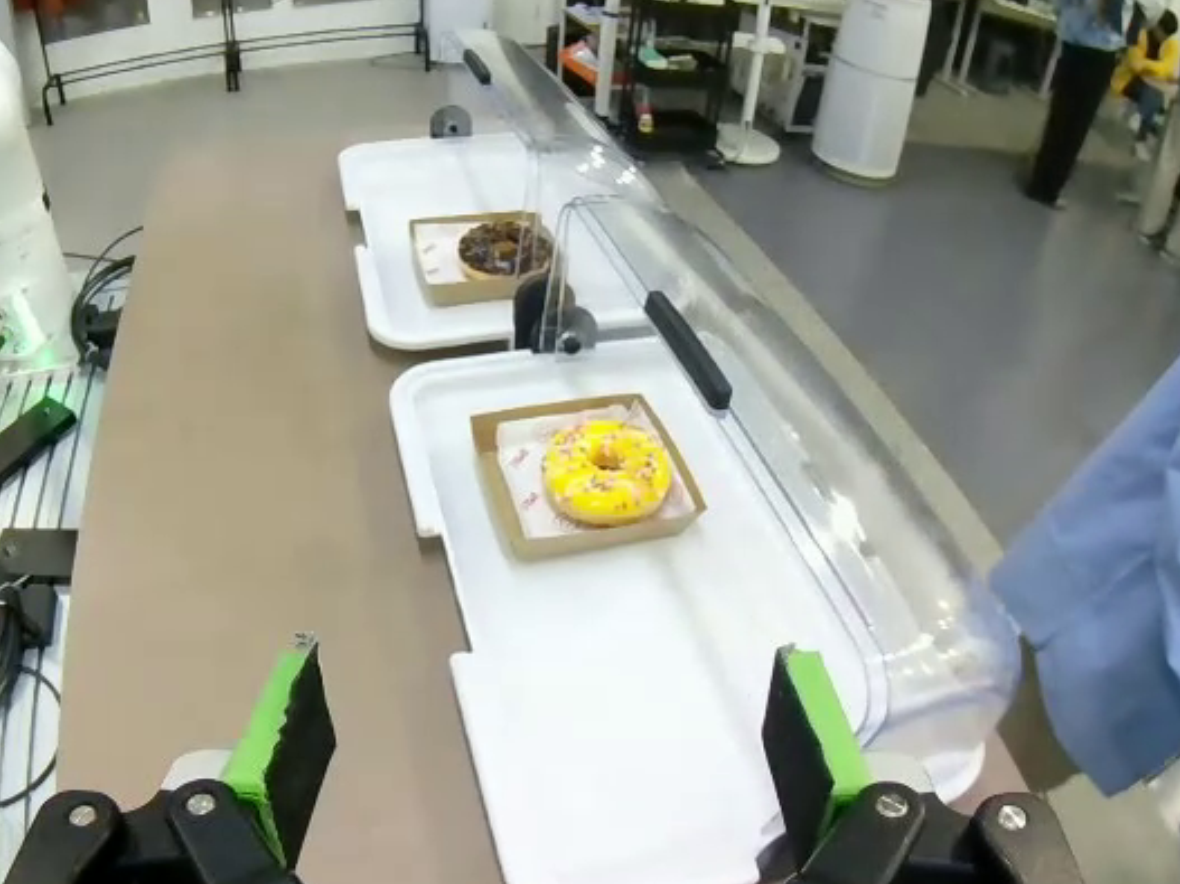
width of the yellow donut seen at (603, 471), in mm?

92 mm.

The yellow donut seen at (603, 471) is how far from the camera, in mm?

572 mm.

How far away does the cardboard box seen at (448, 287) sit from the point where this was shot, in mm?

758 mm.

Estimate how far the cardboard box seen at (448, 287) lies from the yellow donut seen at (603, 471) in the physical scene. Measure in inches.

10.9 in.

